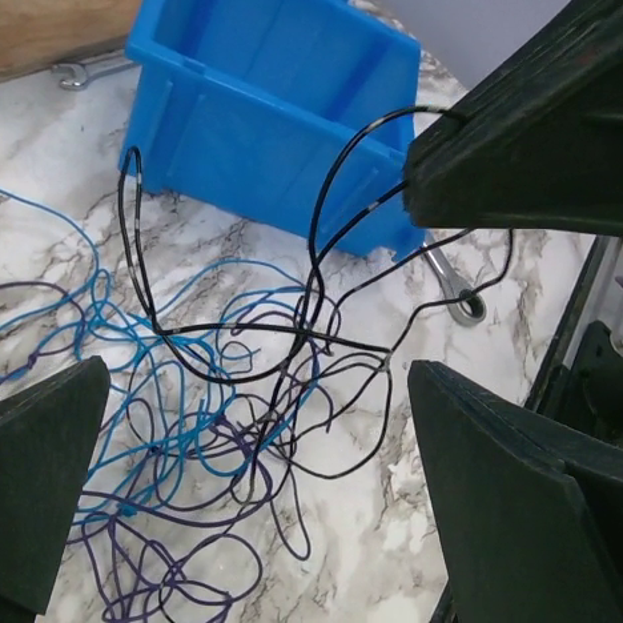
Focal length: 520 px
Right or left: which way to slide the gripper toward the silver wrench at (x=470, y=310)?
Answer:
Right
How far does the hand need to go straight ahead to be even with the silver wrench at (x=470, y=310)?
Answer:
22.0 cm
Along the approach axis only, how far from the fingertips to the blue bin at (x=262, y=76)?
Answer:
35.2 cm
